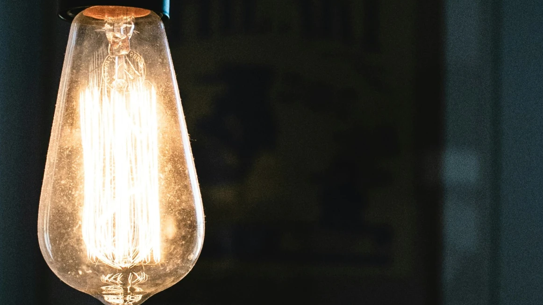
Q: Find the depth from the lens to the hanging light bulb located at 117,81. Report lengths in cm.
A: 35.5 cm
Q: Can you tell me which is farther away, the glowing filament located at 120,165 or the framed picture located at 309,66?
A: the framed picture
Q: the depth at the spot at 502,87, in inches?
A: 42.9 in
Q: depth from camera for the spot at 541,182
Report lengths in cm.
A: 108.6 cm
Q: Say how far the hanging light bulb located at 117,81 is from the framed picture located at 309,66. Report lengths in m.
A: 0.750 m
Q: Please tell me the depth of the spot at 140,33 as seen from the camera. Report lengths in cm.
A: 35.4 cm
